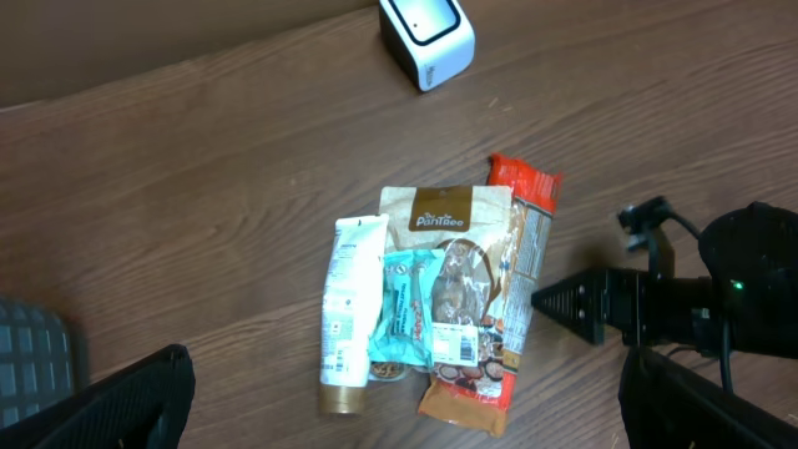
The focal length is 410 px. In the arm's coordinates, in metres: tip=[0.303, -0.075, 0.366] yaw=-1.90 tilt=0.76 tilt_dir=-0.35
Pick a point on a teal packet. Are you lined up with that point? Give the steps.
Teal packet: pixel (400, 343)
Spot straight below the gripper: (393, 357)
Gap right in the image: about 0.008 m
Gap up in the image: about 0.013 m
Image right, in the arm's axes = (cos(yaw), sin(yaw)) = (cos(-1.90), sin(-1.90)) = (-0.323, -0.946)
Image up, in the arm's axes = (-sin(yaw), cos(yaw)) = (0.946, -0.323)
Move = gap right * image right + gap up * image up = 0.008 * (-0.323, -0.946) + 0.013 * (0.946, -0.323) = (0.010, -0.012) m
New position = tip + move = (0.303, -0.075) + (0.010, -0.012) = (0.313, -0.087) m
Length of the move = sqrt(0.010^2 + (-0.012)^2) = 0.016 m
Lined up (within 0.02 m)? 0.016 < 0.02, so yes
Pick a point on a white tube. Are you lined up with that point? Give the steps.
White tube: pixel (353, 286)
Spot straight below the gripper: (393, 357)
Gap right in the image: about -0.045 m
Gap up in the image: about 0.075 m
Image right, in the arm's axes = (cos(yaw), sin(yaw)) = (cos(-1.90), sin(-1.90)) = (-0.323, -0.946)
Image up, in the arm's axes = (-sin(yaw), cos(yaw)) = (0.946, -0.323)
Move = gap right * image right + gap up * image up = -0.045 * (-0.323, -0.946) + 0.075 * (0.946, -0.323) = (0.085, 0.018) m
New position = tip + move = (0.303, -0.075) + (0.085, 0.018) = (0.388, -0.057) m
Length of the move = sqrt(0.085^2 + 0.018^2) = 0.087 m
Lined up (within 0.02 m)? 0.087 >= 0.02, so no
